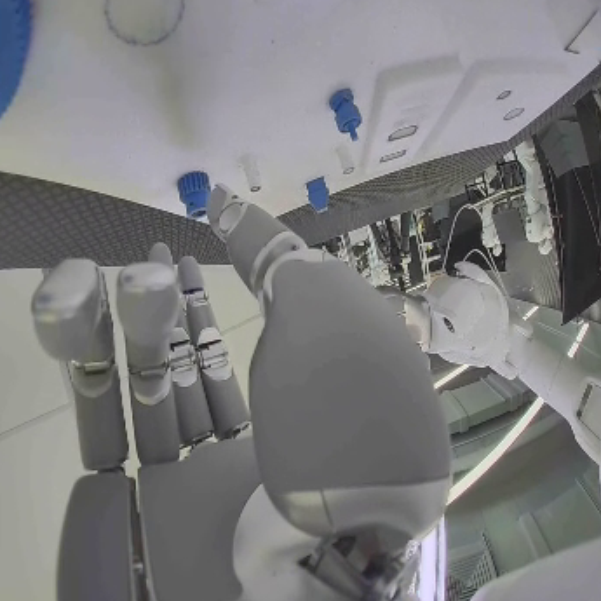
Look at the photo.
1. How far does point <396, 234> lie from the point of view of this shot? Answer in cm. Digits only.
79.1
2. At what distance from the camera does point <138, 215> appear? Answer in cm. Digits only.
16.0
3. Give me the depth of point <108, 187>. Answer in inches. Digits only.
4.2
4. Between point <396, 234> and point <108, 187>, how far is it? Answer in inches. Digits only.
32.7
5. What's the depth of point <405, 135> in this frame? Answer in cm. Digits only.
16.5
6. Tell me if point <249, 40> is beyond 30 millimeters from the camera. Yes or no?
yes
